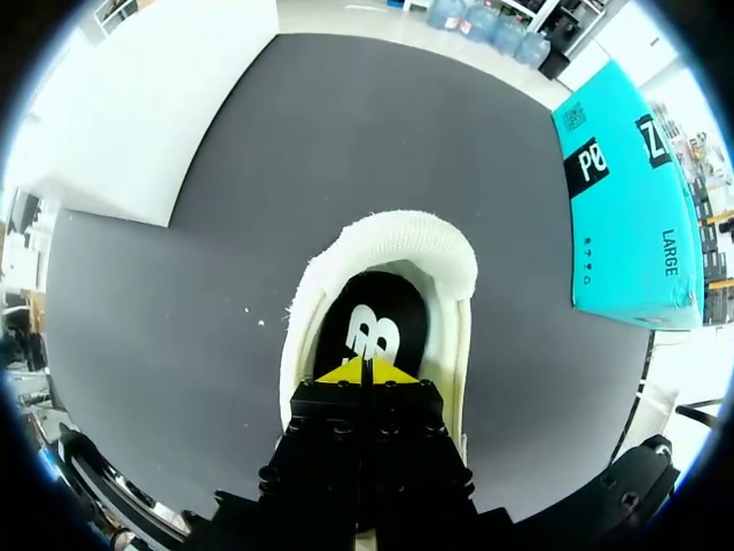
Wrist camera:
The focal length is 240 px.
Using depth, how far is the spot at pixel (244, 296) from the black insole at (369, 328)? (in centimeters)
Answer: The distance is about 10.2 centimeters.
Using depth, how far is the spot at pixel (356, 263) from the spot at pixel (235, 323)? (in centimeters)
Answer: The distance is about 13.6 centimeters.
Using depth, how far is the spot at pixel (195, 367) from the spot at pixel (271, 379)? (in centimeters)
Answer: The distance is about 7.1 centimeters.
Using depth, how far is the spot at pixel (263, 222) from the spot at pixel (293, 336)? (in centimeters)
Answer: The distance is about 11.9 centimeters.
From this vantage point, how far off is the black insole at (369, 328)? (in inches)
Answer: 4.9 inches, roughly.
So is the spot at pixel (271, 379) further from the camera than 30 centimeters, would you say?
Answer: No
